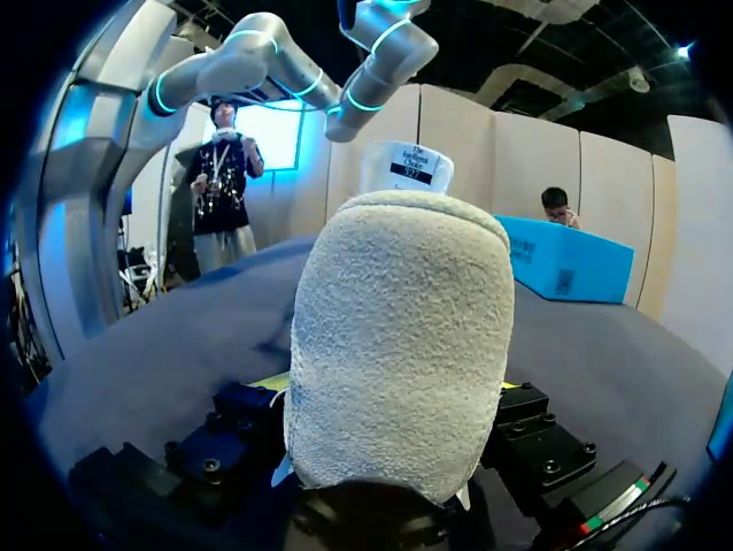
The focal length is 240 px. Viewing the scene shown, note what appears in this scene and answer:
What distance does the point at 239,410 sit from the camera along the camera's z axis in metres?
0.065

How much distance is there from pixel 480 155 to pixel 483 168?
104 mm

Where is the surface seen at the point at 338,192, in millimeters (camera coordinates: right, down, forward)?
(-236, -678, 1895)

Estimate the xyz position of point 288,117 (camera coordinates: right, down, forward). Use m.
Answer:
(-0.673, -1.325, 1.653)

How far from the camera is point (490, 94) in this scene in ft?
12.086

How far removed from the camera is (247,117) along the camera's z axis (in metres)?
1.606

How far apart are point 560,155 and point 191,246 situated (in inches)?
141.57

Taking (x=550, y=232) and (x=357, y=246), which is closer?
(x=357, y=246)

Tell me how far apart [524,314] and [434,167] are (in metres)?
0.261

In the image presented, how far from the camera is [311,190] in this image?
192.6 centimetres

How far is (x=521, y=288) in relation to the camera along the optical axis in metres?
0.417

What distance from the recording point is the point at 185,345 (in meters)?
0.178

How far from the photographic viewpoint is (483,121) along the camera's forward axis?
58.31 inches

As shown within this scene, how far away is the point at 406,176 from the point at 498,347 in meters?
0.152

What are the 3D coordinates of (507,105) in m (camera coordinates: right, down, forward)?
(3.015, -3.827, 3.682)

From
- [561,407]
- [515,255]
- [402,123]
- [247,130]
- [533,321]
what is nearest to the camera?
[561,407]

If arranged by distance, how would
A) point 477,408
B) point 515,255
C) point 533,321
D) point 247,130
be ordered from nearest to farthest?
point 477,408, point 533,321, point 515,255, point 247,130

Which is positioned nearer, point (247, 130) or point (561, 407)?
point (561, 407)

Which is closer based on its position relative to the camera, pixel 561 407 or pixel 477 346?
pixel 477 346

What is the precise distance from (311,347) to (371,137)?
1903 mm

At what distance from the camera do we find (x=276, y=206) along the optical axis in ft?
6.249

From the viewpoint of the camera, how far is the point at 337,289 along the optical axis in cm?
6.1

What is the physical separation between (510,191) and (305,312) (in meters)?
2.019
